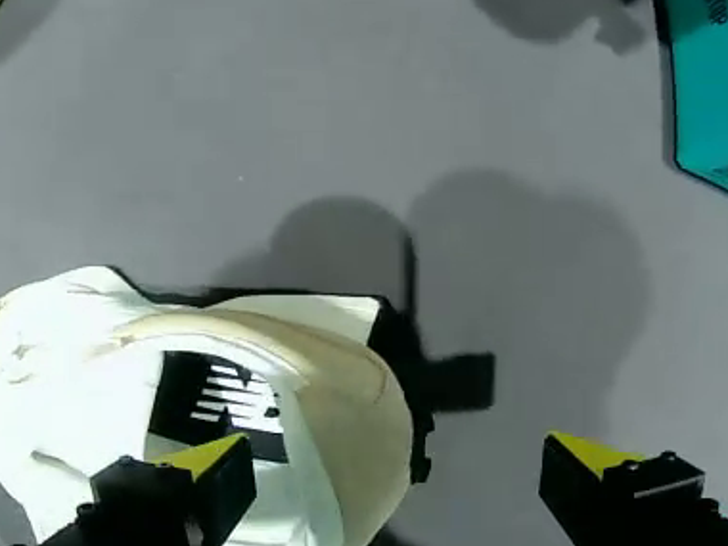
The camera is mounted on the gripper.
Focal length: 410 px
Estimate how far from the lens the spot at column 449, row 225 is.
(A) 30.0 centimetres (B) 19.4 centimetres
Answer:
(B) 19.4 centimetres
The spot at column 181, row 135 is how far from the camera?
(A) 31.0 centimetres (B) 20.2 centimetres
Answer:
(B) 20.2 centimetres
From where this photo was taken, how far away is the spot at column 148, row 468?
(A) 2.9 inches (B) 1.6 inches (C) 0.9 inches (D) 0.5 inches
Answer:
(A) 2.9 inches
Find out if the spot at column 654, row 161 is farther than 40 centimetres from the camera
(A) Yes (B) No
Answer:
(B) No
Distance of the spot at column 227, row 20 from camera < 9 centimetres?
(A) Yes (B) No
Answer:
(B) No
